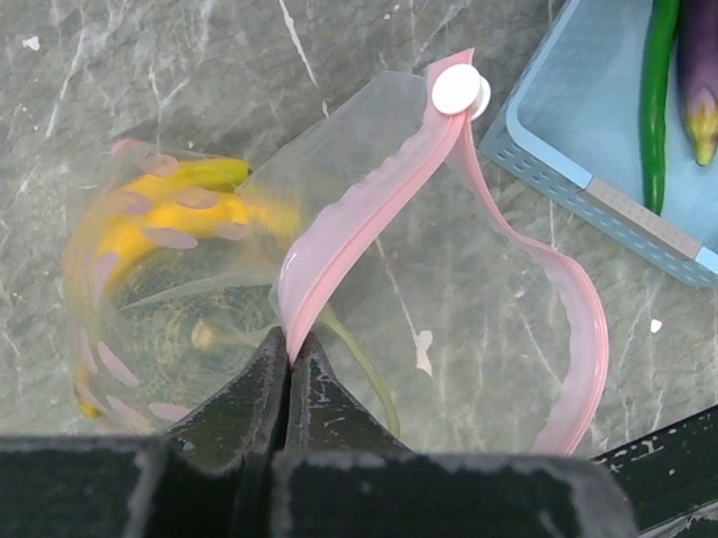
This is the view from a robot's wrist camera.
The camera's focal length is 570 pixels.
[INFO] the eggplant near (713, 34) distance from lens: 0.415 m.
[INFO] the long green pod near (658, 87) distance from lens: 0.430 m.
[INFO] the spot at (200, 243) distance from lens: 0.345 m.
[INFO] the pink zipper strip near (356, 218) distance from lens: 0.143 m.
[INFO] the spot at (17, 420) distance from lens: 0.380 m.
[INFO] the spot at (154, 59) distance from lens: 0.402 m.
